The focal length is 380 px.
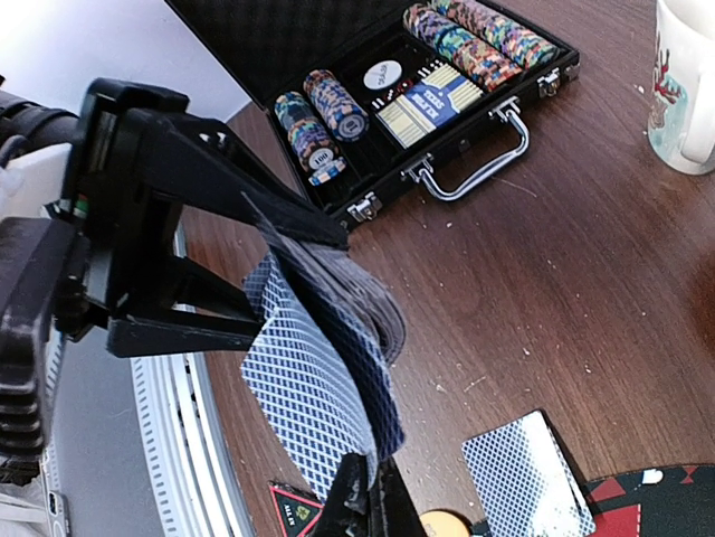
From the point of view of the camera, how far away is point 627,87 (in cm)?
27.3

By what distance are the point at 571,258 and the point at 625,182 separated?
0.273ft

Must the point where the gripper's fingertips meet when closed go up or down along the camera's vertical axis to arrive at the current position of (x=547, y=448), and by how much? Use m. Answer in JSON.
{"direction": "down", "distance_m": 0.068}

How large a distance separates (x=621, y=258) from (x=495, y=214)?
0.108 meters

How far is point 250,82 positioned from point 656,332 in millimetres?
479

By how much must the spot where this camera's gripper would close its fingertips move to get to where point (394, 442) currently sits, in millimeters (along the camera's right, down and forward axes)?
(8, -4, 8)

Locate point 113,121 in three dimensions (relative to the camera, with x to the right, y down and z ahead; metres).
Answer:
(-0.080, -0.046, 0.098)

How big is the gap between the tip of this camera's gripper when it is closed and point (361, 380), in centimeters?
2.6

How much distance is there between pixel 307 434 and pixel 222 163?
0.286 feet

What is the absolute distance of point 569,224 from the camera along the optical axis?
0.265m

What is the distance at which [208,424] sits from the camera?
0.349 metres

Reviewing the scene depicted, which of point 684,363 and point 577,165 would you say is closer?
point 684,363

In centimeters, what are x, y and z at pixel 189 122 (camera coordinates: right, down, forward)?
(-5.9, -4.8, 11.4)

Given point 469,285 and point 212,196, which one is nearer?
point 212,196

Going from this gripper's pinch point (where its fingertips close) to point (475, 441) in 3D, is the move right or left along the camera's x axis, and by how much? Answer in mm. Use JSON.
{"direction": "right", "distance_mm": 77}

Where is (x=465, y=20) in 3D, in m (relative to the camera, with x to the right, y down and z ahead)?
(0.110, -0.262, 0.340)

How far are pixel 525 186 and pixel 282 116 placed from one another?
0.894 ft

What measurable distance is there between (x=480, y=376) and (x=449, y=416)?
0.037 m

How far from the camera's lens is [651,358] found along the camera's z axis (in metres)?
0.205

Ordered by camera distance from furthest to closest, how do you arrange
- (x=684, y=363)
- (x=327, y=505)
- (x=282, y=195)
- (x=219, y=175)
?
(x=684, y=363), (x=282, y=195), (x=219, y=175), (x=327, y=505)

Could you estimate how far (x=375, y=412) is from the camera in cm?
10.2

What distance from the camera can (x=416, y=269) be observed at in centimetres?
31.0

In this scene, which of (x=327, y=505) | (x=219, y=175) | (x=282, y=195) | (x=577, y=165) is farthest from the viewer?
(x=577, y=165)

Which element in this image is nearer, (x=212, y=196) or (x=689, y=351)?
(x=212, y=196)

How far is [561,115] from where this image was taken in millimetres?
296

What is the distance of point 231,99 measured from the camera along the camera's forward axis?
569 millimetres

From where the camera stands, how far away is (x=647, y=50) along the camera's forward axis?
10.74 inches
